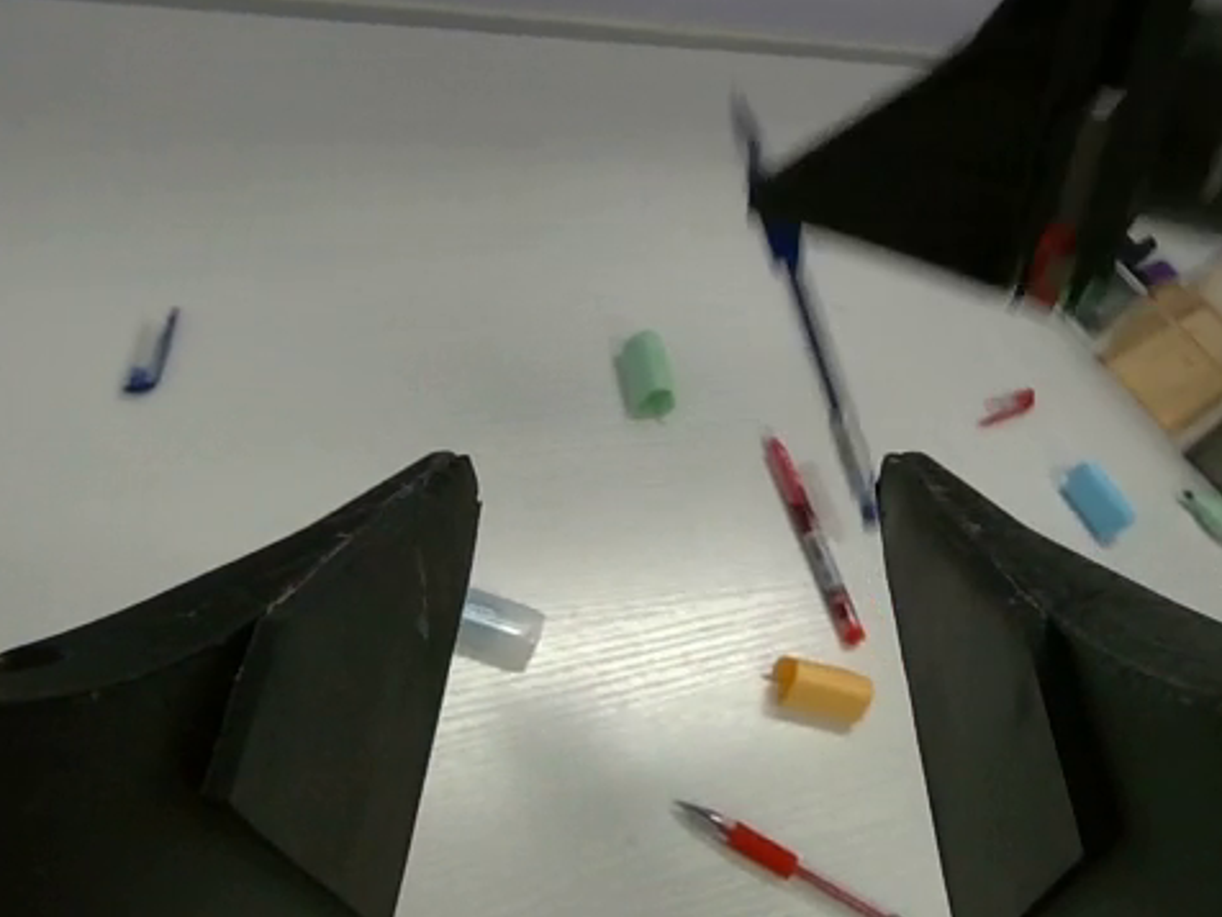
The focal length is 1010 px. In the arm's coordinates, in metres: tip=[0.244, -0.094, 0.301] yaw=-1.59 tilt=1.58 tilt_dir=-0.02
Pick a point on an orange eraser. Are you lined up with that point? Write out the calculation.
Orange eraser: pixel (825, 689)
Spot straight below the gripper: (445, 890)
Error right in the picture ~ 0.150 m
Error up in the picture ~ 0.088 m
Picture right, in the arm's axes = (cos(yaw), sin(yaw)) = (cos(-1.59), sin(-1.59)) = (-0.019, -1.000)
Picture up, in the arm's axes = (-sin(yaw), cos(yaw)) = (1.000, -0.019)
Move = error right * picture right + error up * picture up = 0.150 * (-0.019, -1.000) + 0.088 * (1.000, -0.019) = (0.085, -0.152) m
Goal = tip + move = (0.244, -0.094) + (0.085, -0.152) = (0.329, -0.246) m
Distance to move = sqrt(0.085**2 + (-0.152)**2) = 0.174 m
Lined up (within 0.02 m)? 0.174 >= 0.02, so no
